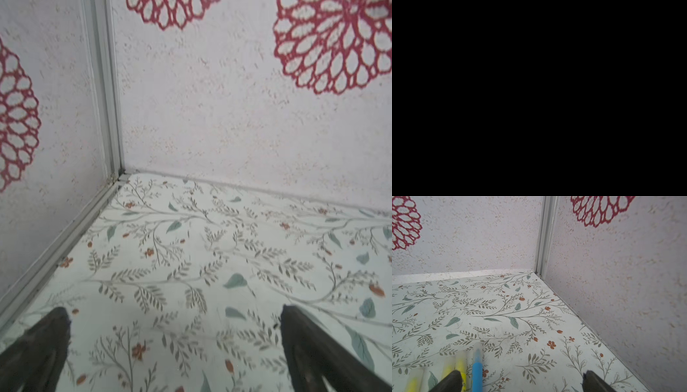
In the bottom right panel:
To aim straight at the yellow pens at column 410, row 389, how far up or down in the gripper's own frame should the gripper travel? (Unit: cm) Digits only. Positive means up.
-7.7
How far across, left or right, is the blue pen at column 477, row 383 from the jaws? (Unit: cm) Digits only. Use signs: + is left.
+6.3
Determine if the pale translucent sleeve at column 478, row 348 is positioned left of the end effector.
yep
